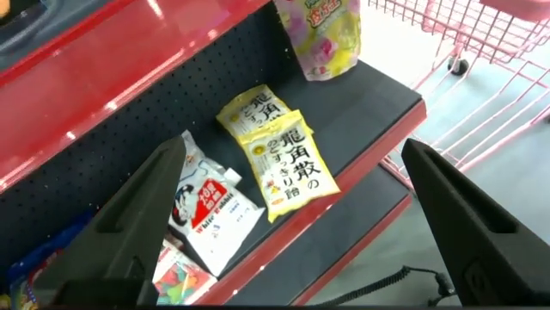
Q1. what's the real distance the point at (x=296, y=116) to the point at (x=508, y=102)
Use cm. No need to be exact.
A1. roughly 92 centimetres

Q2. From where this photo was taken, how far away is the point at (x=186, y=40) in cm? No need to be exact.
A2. roughly 16 centimetres

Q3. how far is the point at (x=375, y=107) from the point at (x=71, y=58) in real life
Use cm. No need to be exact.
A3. roughly 52 centimetres

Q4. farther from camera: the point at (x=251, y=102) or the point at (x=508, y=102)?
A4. the point at (x=508, y=102)

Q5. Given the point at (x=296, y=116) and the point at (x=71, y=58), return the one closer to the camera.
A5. the point at (x=71, y=58)

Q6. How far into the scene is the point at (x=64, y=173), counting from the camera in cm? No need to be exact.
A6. roughly 51 centimetres

